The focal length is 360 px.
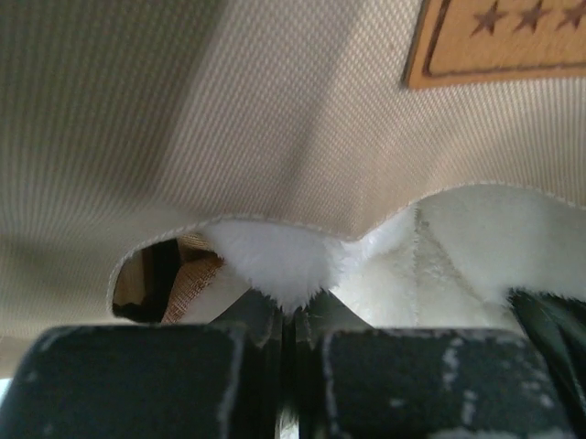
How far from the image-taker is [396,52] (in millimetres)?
72

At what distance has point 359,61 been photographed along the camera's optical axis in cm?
7.2

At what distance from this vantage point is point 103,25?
2.37 inches

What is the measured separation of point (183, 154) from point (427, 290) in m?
0.12

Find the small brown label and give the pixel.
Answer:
(499,41)

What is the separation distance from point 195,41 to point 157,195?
3.9cm

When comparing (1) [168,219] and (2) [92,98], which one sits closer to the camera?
(2) [92,98]

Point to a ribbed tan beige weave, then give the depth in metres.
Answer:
[230,110], 0.075 metres

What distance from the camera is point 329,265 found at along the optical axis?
105 millimetres

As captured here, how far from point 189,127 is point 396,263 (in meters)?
0.10

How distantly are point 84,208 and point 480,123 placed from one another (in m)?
0.10

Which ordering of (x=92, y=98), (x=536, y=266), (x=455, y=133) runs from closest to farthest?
(x=92, y=98) < (x=455, y=133) < (x=536, y=266)

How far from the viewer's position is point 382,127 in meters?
0.09

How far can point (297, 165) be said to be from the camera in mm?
89

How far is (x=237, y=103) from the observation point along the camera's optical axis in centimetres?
7.5

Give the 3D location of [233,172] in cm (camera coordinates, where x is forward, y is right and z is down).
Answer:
(8.8, -1.5, -1.1)

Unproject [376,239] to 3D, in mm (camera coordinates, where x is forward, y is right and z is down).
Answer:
(133, 31, 8)

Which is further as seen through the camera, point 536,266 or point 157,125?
point 536,266

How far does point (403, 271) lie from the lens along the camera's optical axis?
14.6cm
